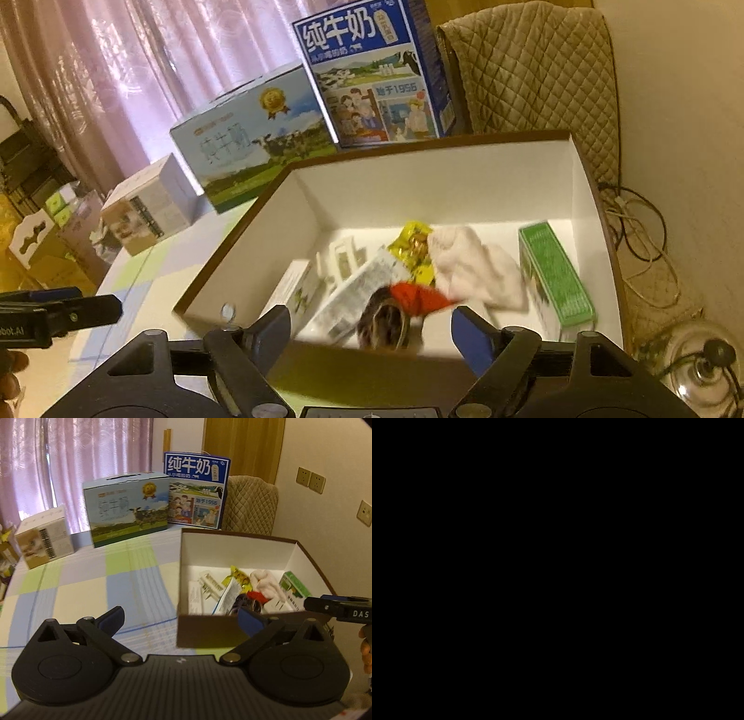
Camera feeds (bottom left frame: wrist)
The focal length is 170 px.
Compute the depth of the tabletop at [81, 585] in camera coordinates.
Around 0.400 meters.
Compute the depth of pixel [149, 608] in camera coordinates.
Around 0.374 meters.
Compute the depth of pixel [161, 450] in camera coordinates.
Around 1.011 meters.
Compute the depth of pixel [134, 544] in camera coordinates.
Around 0.557 meters.
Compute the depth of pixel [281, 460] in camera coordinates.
Around 0.728 meters.
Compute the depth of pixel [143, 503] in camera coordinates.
Around 0.522 meters.
